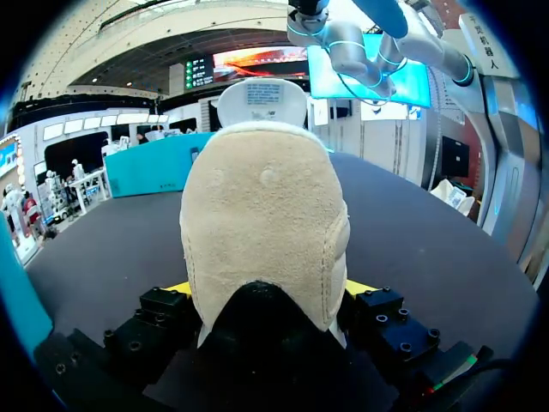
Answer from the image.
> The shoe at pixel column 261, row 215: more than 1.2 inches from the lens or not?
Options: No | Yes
Yes
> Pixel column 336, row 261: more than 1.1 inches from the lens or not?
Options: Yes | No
Yes
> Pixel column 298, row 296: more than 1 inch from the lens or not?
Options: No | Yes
Yes
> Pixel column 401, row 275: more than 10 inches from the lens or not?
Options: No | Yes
No
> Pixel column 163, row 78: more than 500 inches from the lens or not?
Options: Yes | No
No
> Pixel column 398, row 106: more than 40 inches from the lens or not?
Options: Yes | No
Yes
